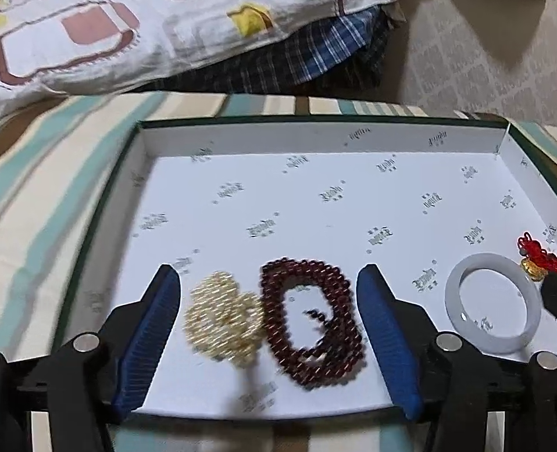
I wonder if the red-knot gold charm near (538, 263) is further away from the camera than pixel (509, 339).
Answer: yep
